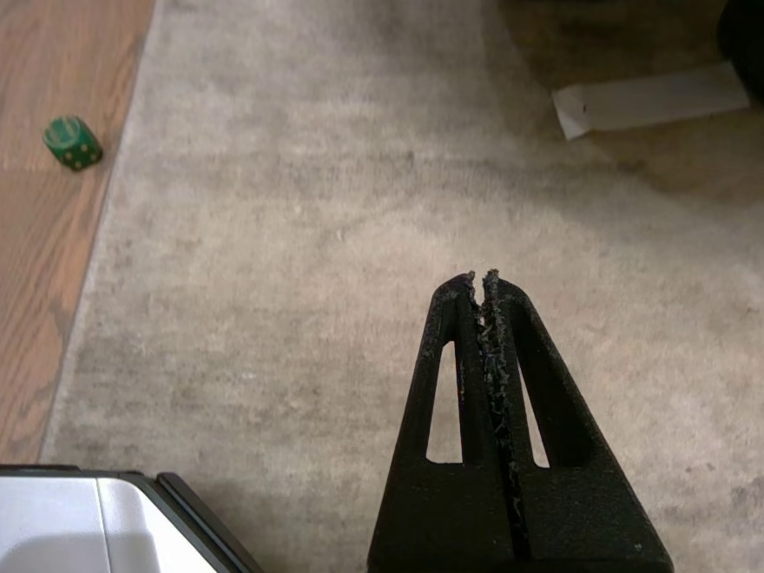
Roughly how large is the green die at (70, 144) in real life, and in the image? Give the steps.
Actual span: about 5.7 cm
Edges: (55, 157), (90, 129)
Apparent span = sqrt((90 - 55)^2 + (157 - 129)^2) = 45 px
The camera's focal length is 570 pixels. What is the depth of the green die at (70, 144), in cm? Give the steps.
Distance from the camera = focal length * actual span / apparent span = 570 * 5.7 / 45 = 72.2 cm
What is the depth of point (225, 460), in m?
0.635
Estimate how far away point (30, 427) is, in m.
0.651
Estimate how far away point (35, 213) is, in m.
0.739
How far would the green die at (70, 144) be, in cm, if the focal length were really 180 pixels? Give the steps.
Distance from the camera = focal length * actual span / apparent span = 180 * 5.7 / 45 = 22.8 cm
